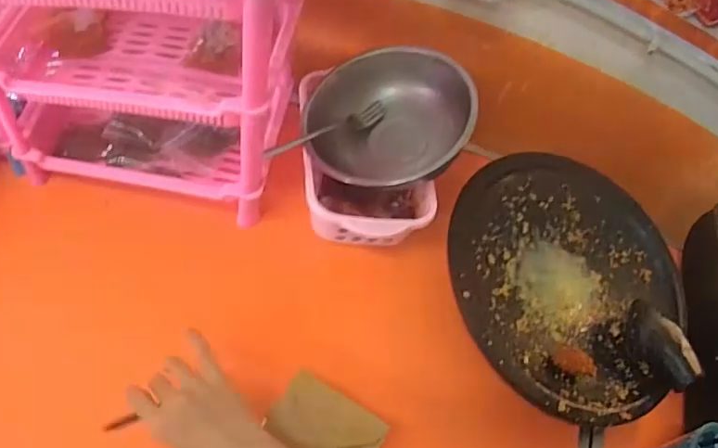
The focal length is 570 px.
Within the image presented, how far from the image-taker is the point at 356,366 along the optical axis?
61.7cm

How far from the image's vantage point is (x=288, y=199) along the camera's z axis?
0.682m

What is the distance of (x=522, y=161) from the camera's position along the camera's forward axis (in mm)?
757

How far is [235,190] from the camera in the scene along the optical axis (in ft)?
1.998

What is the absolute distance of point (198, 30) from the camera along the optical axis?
1.906 ft

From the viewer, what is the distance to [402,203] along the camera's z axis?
69.9 centimetres

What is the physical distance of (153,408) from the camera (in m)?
0.420

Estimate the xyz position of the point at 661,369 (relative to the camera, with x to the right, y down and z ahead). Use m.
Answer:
(0.390, 0.153, 0.630)

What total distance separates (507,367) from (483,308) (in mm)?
73

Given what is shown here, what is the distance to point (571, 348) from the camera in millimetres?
626

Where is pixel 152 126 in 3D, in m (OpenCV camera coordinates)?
(-0.244, -0.127, 0.660)

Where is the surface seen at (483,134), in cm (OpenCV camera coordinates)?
(18.9, -13.9, 83.7)

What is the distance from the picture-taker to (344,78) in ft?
2.229
